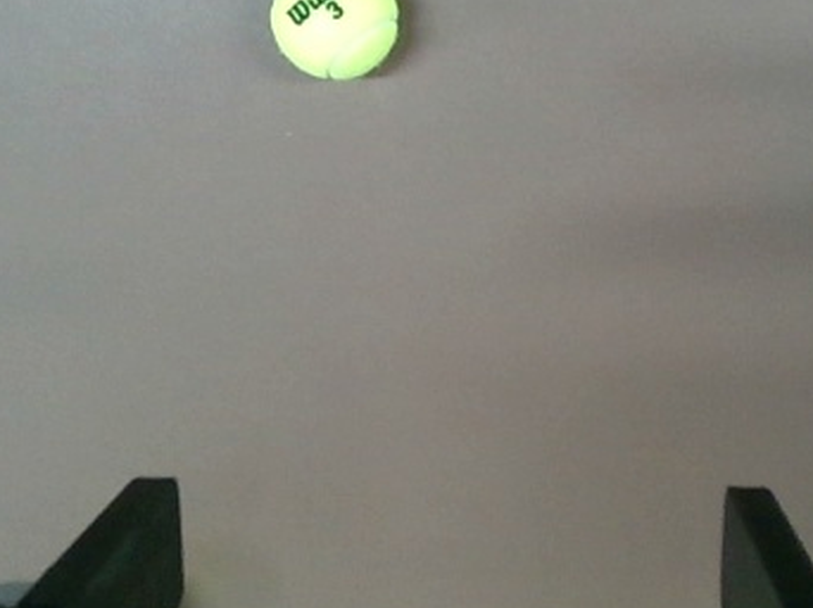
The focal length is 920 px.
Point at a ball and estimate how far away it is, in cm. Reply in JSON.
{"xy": [331, 3], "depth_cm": 47.9}
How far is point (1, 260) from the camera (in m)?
0.57
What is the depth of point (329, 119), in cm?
55.4
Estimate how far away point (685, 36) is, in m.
0.54
